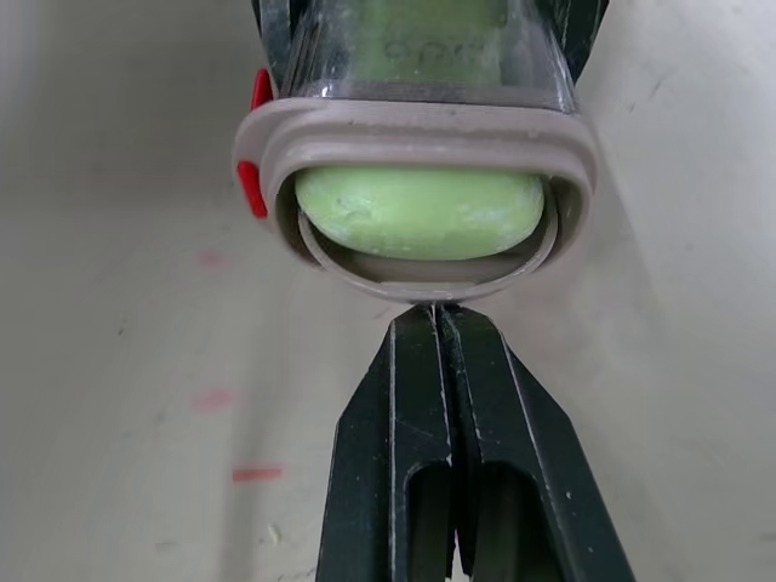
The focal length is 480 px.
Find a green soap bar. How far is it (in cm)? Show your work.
Position in the image: (397, 212)
Edge pixels: (304, 210), (540, 217)
Apparent span = √((540 − 304)² + (217 − 210)²) = 236 px
True span ≈ 4.0 cm
Distance = focal length × true span ÷ apparent span = 480 × 4.0 ÷ 236 = 8.1 cm
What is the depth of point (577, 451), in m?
0.060
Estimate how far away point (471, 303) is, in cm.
12.0
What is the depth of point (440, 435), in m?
0.061
